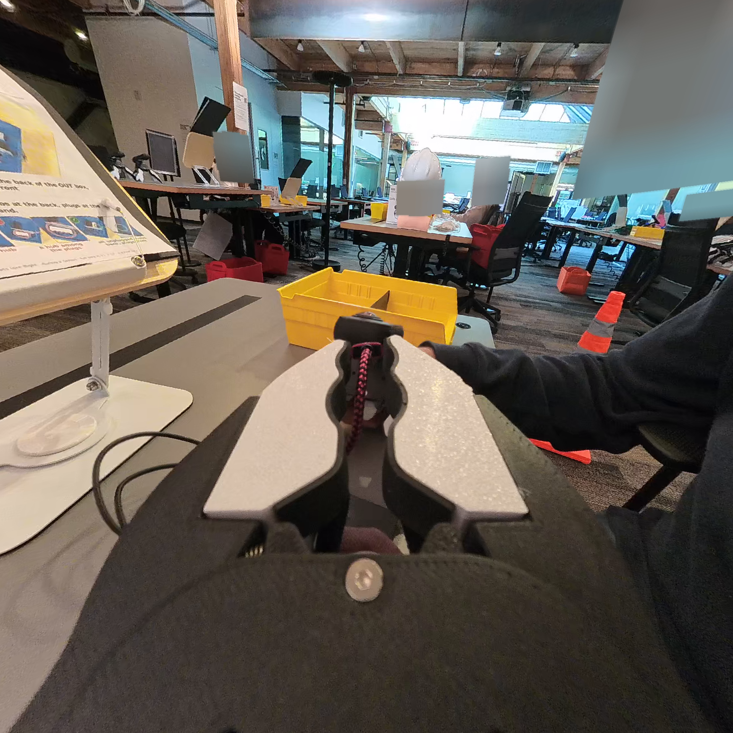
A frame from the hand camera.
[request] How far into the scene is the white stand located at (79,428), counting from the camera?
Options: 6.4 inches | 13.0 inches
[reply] 13.0 inches
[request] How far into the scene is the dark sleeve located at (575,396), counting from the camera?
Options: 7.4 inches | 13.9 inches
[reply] 13.9 inches
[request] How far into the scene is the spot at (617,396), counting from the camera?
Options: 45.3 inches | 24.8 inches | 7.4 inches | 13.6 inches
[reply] 13.6 inches
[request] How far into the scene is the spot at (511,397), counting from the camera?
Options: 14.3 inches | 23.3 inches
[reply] 14.3 inches
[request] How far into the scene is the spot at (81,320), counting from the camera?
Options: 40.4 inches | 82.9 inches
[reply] 82.9 inches
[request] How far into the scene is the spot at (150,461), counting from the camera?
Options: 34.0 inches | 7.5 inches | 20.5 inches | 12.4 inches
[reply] 12.4 inches
